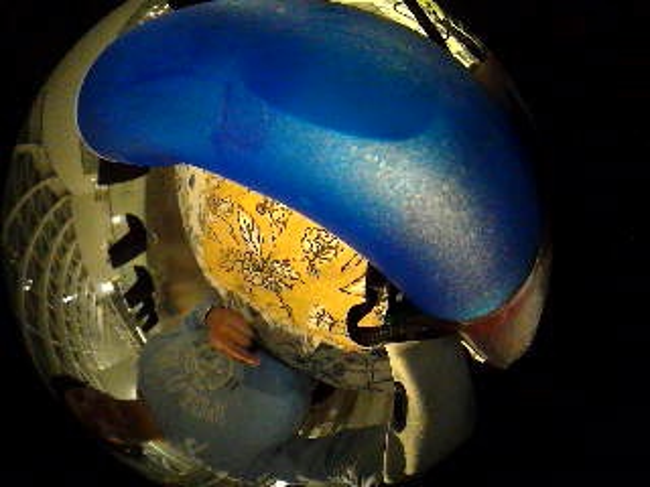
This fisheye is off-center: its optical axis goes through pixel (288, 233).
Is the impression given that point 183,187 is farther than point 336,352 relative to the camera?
Yes

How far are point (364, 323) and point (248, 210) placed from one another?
23.0cm

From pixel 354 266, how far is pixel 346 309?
0.199 ft

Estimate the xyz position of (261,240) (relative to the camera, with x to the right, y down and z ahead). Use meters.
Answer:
(-0.042, 0.012, 0.237)

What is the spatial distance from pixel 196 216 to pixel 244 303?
219mm

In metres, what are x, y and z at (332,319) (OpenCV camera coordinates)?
(0.060, 0.120, 0.195)

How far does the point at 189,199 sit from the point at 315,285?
335mm

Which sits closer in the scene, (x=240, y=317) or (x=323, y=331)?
(x=323, y=331)

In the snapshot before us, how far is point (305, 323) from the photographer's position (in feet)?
0.72

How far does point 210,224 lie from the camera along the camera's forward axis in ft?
0.97

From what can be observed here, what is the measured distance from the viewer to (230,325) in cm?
28.4

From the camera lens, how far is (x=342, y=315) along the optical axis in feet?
0.61

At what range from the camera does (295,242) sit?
20.8 cm

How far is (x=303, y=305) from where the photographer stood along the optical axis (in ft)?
0.71

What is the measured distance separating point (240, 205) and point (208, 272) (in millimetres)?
202

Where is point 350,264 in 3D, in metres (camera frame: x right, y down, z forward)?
(0.072, 0.037, 0.173)

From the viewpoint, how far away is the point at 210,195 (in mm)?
282

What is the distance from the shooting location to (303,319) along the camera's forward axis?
22.0 cm

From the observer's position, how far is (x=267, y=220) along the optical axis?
0.23 m

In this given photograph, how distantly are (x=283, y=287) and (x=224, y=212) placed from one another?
6.47 inches
